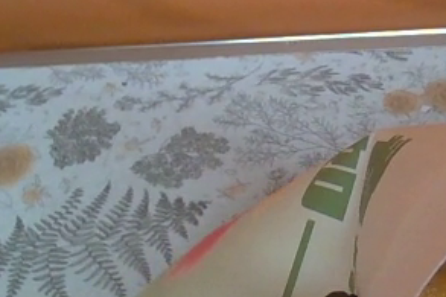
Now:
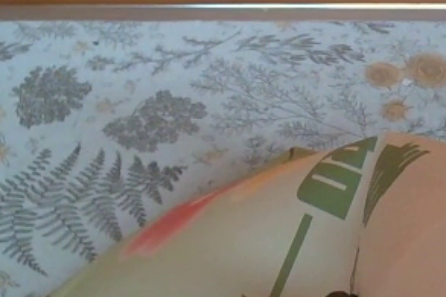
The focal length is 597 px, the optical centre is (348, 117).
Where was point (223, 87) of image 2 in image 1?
[244, 121]
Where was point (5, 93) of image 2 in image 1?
[40, 136]
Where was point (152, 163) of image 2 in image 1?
[178, 199]
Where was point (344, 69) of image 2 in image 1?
[363, 98]
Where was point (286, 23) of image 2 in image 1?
[306, 55]
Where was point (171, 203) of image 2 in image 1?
[196, 237]
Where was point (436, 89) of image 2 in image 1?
out of view
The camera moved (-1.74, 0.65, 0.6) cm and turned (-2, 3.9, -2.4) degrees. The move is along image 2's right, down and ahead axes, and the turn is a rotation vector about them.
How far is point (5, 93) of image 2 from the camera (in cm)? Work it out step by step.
Same point in image 1: (40, 136)
Lens distortion: small
Corrected for the turn = (40, 136) rotated by (2, -3.9, 2.4) degrees = (-13, 101)
Parallax in x = -13 - 5 = -18 px
Pixels from centre = -13 - 348 = -361 px
Depth = (focal length * move right - pixels from centre * move ahead) / parallax = (597 * (-1.74) - (-361) * 0.6) / (-18) = (-1038.78 - (-216.6)) / (-18) = -822.18 / (-18) = 45.7 cm
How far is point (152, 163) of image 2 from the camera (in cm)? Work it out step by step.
Same point in image 1: (178, 199)
Lens distortion: small
Corrected for the turn = (178, 199) rotated by (2, -3.9, 2.4) degrees = (131, 171)
Parallax in x = 131 - 152 = -21 px
Pixels from centre = 131 - 348 = -217 px
Depth = (focal length * move right - pixels from centre * move ahead) / parallax = (597 * (-1.74) - (-217) * 0.6) / (-21) = (-1038.78 - (-130.2)) / (-21) = -908.58 / (-21) = 43.3 cm
